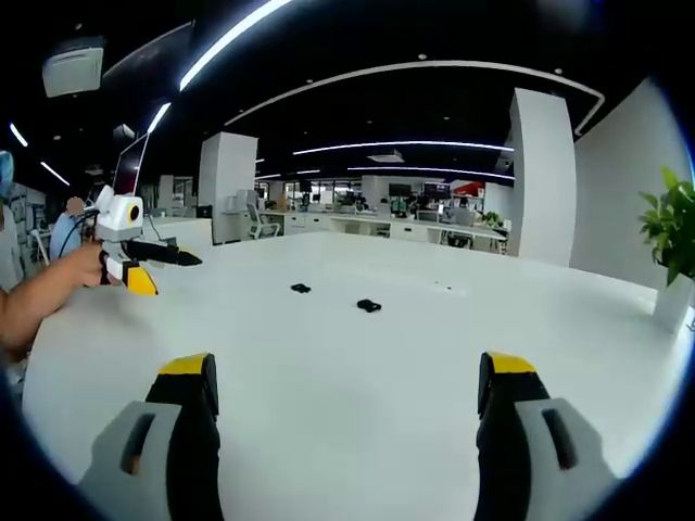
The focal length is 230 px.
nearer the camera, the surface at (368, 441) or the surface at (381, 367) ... the surface at (368, 441)
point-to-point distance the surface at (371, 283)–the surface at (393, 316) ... 12.2cm
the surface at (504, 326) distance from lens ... 23.7cm
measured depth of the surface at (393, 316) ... 27.8cm
